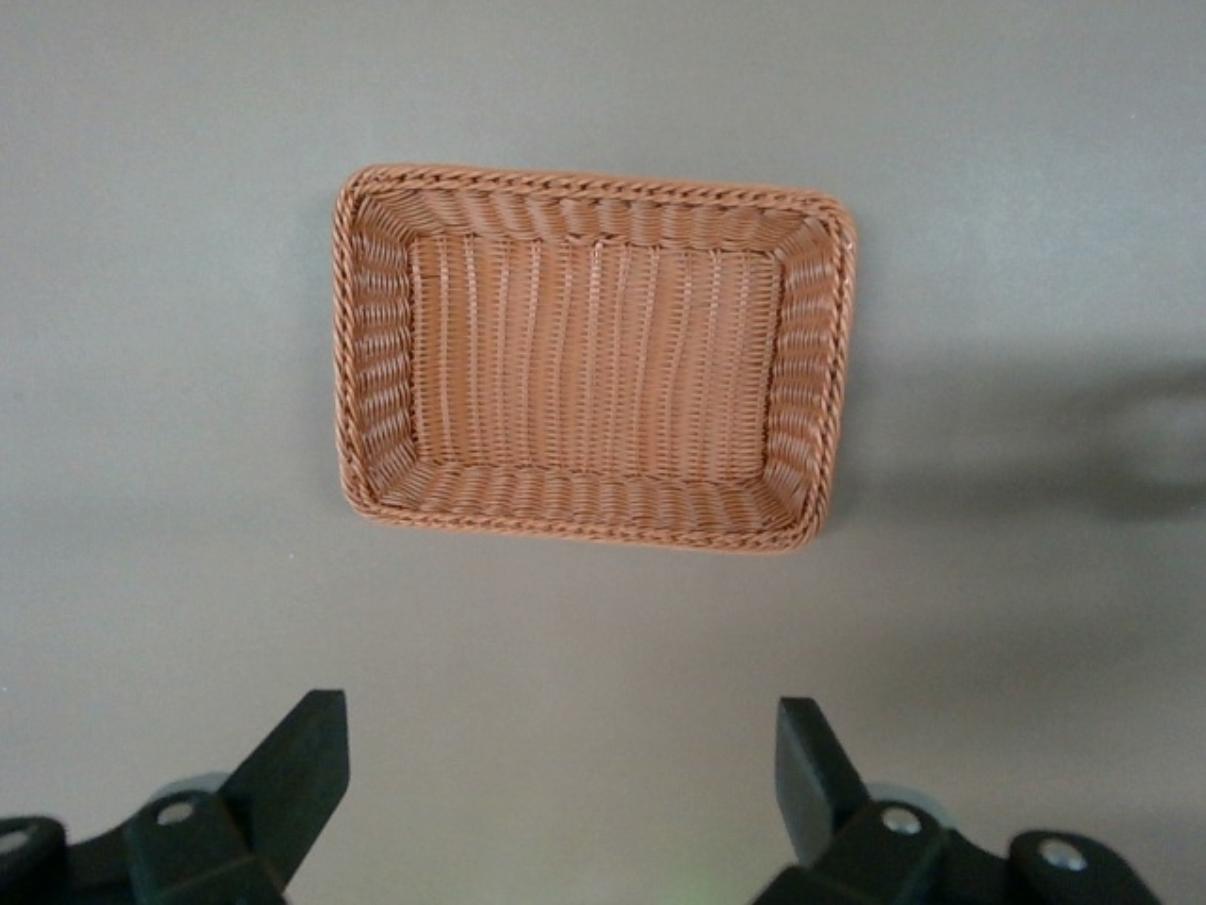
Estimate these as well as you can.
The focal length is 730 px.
The orange basket is approximately 24.3 cm in width.
Measured end to end, the orange basket is approximately 34.3 cm.
